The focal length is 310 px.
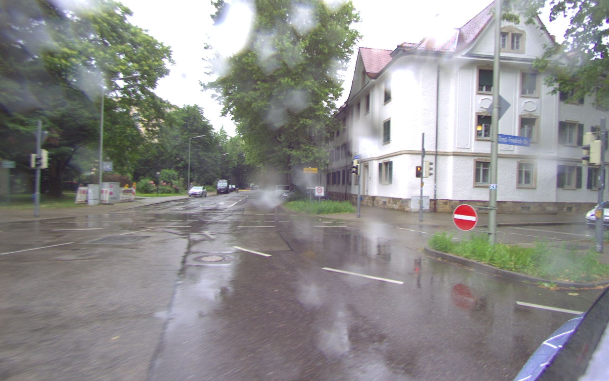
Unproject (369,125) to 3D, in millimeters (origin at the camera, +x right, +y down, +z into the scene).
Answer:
(5822, -4976, 26477)

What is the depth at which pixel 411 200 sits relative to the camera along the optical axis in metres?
20.4

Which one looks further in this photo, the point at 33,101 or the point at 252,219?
the point at 33,101

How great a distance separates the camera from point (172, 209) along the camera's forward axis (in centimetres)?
2024

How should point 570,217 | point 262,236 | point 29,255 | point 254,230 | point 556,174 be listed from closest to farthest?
point 29,255 → point 262,236 → point 254,230 → point 570,217 → point 556,174

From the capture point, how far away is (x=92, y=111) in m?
23.3

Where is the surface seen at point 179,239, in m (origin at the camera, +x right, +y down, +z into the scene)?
(-3.37, 1.40, 8.76)

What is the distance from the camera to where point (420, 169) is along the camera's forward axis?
653 inches

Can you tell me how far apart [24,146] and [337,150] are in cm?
3027

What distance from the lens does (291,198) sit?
91.1 feet

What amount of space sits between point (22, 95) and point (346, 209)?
21.0m

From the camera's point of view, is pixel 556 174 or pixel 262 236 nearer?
pixel 262 236

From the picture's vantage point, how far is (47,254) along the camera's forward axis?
22.0 feet

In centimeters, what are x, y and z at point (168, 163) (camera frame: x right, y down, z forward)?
(-2545, -431, 6076)

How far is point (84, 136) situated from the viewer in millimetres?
22084

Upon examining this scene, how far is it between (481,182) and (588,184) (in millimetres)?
9144

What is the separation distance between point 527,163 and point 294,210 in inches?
635

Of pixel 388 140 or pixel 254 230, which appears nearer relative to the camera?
pixel 254 230

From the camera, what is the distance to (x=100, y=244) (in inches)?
306

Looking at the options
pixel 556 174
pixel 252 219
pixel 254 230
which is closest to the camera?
pixel 254 230

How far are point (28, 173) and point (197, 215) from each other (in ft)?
87.8

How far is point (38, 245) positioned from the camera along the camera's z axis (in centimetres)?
773

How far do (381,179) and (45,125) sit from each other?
71.4 feet
